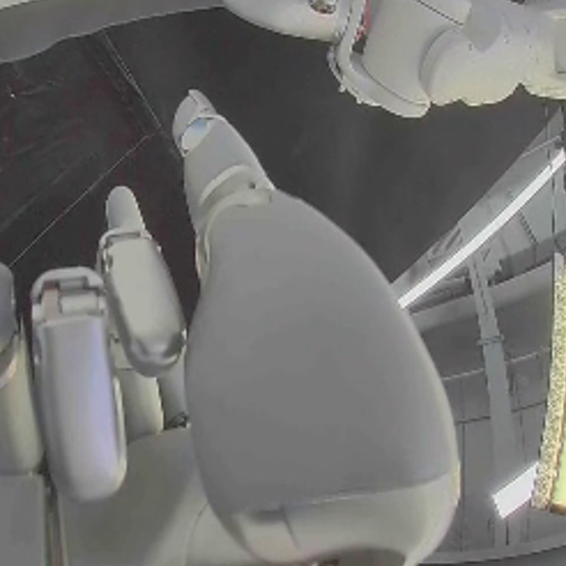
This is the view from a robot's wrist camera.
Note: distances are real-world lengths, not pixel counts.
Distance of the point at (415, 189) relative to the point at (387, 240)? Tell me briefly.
Somewhere around 19.4 cm.
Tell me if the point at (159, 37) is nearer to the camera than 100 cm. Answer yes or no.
yes
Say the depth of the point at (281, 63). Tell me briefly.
About 84.8 cm from the camera.
